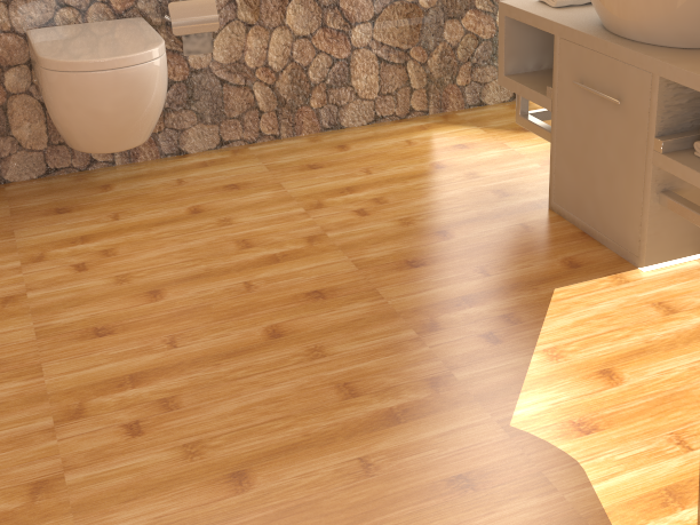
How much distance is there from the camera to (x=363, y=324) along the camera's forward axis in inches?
97.3

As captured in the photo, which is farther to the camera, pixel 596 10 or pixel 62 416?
pixel 596 10

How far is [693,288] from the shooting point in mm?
2548

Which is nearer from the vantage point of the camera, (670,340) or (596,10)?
(670,340)

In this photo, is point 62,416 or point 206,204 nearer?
point 62,416

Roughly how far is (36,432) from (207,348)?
44 centimetres

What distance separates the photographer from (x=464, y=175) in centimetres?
332

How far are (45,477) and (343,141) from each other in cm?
197

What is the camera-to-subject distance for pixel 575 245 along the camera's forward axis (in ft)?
9.21

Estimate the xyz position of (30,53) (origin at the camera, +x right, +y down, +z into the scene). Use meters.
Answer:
(-1.01, -0.66, 3.23)

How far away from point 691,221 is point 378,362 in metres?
0.85

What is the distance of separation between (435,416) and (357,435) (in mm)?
169

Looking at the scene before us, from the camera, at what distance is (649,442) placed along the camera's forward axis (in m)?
1.99

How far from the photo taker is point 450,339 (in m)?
2.39

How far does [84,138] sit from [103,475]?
137cm

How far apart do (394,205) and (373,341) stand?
0.82 m

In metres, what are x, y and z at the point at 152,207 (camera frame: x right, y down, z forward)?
(-0.62, -0.17, 3.20)

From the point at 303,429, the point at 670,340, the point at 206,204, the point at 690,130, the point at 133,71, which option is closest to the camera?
the point at 303,429

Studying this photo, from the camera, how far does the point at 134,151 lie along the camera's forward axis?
11.6 ft

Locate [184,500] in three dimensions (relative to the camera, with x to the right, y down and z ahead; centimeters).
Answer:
(-31, 44, 192)

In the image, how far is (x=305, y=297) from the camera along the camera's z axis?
2.61 meters

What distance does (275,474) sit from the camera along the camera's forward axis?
6.47 feet

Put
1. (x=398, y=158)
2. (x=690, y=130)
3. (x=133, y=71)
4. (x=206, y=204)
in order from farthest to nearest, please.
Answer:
(x=398, y=158), (x=206, y=204), (x=133, y=71), (x=690, y=130)
